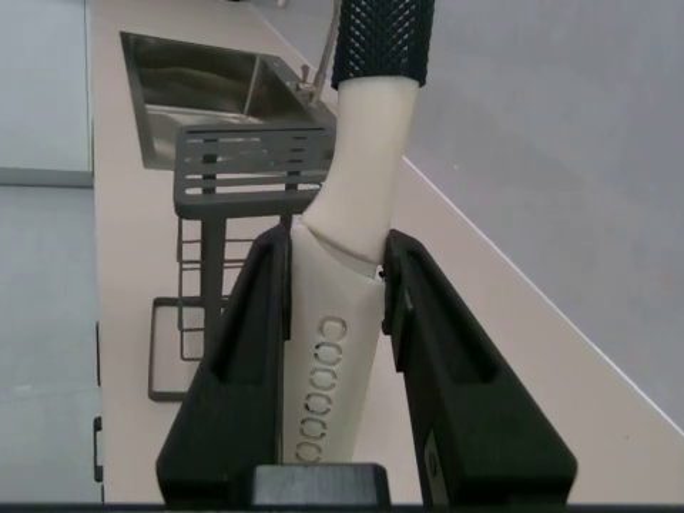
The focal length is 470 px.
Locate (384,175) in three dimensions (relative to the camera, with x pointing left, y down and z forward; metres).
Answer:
(-0.010, -0.019, 0.111)

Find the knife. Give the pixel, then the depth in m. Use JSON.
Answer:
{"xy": [342, 285], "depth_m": 0.114}

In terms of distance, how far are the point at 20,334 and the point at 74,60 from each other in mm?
881

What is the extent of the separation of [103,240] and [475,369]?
47.8 cm

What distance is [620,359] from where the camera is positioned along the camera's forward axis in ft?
1.955

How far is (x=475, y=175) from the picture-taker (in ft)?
2.613

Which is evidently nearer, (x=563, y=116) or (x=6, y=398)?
(x=563, y=116)

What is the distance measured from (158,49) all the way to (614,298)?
0.962m

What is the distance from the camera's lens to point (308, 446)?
134mm

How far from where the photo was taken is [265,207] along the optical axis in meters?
0.284

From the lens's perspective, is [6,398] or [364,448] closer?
[364,448]

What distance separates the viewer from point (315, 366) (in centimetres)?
12.2

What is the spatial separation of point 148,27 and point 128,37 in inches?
3.63

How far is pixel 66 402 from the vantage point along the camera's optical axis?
107.6 cm

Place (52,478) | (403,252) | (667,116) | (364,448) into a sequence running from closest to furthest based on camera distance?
(403,252) < (364,448) < (667,116) < (52,478)

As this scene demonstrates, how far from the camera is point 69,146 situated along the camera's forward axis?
1584mm

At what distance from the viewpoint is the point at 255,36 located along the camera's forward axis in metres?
1.160

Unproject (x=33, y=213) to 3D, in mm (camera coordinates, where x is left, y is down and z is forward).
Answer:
(1082, -153, 1539)
